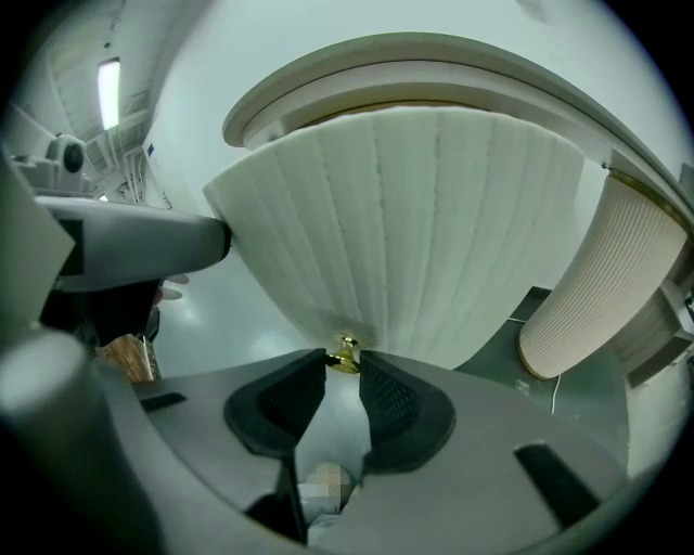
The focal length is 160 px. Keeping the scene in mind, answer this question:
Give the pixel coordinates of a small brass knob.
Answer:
[345, 350]

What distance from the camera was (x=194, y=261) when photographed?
5.7cm

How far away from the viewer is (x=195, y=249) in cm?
5.6
